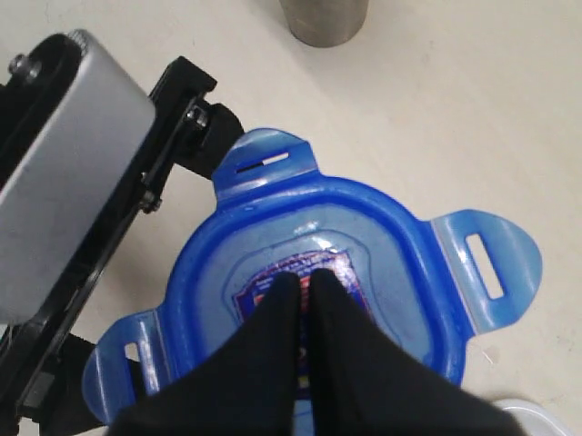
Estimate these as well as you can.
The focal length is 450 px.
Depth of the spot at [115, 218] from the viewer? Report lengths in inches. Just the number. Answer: 5.0
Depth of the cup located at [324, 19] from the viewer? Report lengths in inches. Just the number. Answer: 11.9
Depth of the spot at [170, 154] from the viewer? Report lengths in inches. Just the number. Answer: 5.4
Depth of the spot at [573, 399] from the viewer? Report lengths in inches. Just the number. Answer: 10.6
